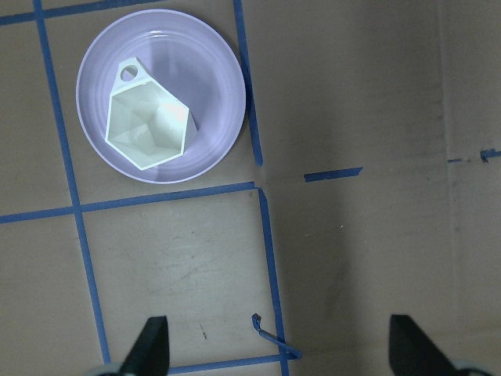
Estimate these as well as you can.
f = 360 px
The plate at (186, 56) — left of the gripper or not? yes
By how much should the gripper move forward to bring its tips level with the plate at (186, 56)? 29.7 cm
